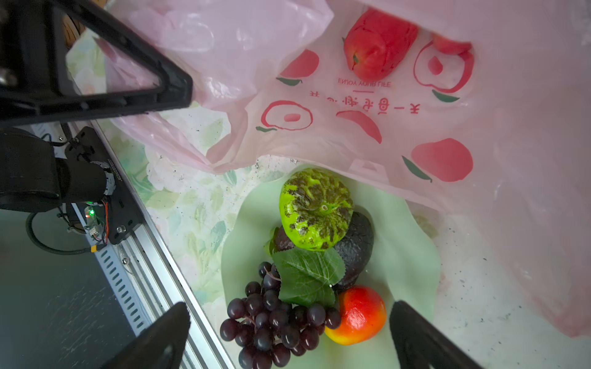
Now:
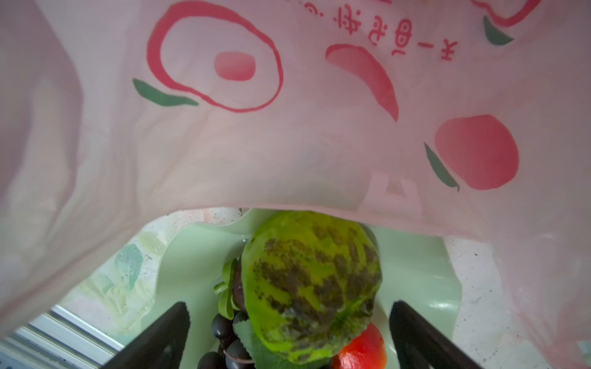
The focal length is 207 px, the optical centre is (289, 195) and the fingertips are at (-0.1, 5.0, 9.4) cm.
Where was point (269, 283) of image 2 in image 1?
[290, 186]
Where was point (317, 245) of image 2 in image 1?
[312, 173]
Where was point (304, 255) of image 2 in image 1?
[306, 175]
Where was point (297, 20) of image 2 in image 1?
[322, 103]
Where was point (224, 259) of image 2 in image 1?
[272, 223]
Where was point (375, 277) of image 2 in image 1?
[343, 195]
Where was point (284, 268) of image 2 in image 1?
[296, 178]
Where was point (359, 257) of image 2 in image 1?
[334, 183]
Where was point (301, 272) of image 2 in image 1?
[303, 180]
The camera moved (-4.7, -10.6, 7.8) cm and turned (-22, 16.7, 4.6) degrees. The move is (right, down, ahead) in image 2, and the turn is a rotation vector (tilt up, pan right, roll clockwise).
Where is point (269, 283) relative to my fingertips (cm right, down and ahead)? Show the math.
In image 1: (290, 186)
Lens distortion: small
Corrected for the turn = (290, 186) rotated by (22, -16.7, -4.6) degrees = (220, 100)
Parallax in y = 100 - 283 = -183 px
Pixels from centre = 100 - 195 = -95 px
Depth = (focal length * move down - pixels from centre * move ahead) / parallax = (207 * (-10.6) - (-95) * 7.8) / (-183) = (-2194.2 - (-741)) / (-183) = -1453.2 / (-183) = 7.9 cm
Right of the camera: about -0.8 cm
Down from the camera: about 3.2 cm
Offset = (right, down, depth) - fingertips = (-0.8, 3.2, 7.9) - (-0.1, 5.0, 9.4) = (-0.7, -1.8, -1.5) cm
Is that point where the fingertips would close? no
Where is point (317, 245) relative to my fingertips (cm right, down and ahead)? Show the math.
In image 1: (312, 173)
Lens distortion: small
Corrected for the turn = (312, 173) rotated by (22, -16.7, -4.6) degrees = (244, 84)
Parallax in y = 84 - 245 = -161 px
Pixels from centre = 84 - 195 = -111 px
Depth = (focal length * move down - pixels from centre * move ahead) / parallax = (207 * (-10.6) - (-111) * 7.8) / (-161) = (-2194.2 - (-865.8)) / (-161) = -1328.4 / (-161) = 8.3 cm
Right of the camera: about 1.1 cm
Down from the camera: about 1.8 cm
Offset = (right, down, depth) - fingertips = (1.1, 1.8, 8.3) - (-0.1, 5.0, 9.4) = (1.2, -3.2, -1.1) cm
Is that point where the fingertips would close? no
